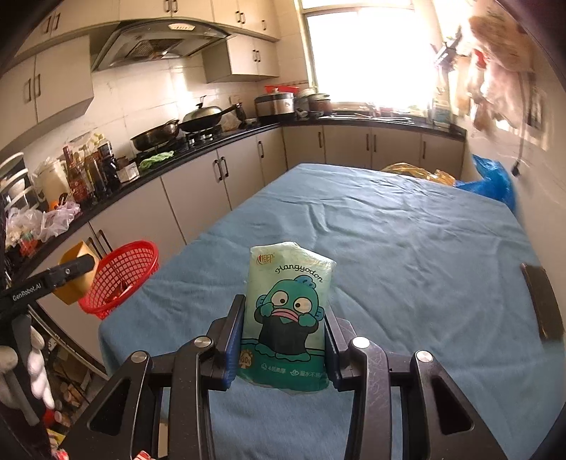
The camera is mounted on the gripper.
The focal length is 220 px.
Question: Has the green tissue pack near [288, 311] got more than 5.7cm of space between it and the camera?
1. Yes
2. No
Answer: 1

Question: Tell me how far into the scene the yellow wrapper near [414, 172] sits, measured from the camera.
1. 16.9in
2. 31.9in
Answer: 2

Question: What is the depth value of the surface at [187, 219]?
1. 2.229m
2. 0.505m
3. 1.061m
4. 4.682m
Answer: 3

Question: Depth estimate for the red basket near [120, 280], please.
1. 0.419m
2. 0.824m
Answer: 1

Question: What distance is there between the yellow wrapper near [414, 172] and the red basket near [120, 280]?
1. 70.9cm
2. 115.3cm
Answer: 2

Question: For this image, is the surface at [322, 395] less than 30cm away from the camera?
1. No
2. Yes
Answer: 2

